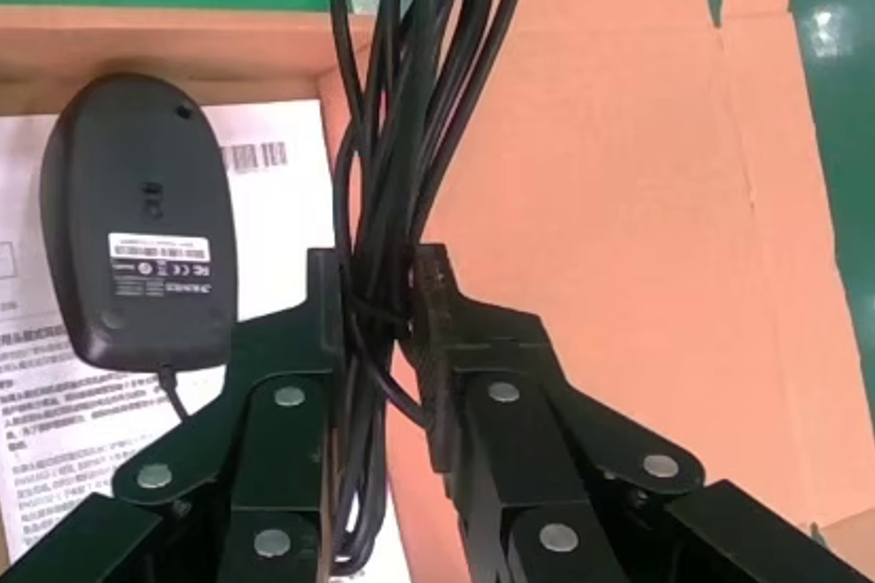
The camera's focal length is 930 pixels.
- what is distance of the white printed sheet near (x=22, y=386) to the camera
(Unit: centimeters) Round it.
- 29 cm.
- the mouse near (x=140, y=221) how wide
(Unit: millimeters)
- 59 mm.
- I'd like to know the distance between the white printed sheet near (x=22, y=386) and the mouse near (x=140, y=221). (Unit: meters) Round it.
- 0.07 m.
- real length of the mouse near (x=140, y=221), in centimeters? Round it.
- 9 cm.
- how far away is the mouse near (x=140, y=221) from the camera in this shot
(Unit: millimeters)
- 281 mm.
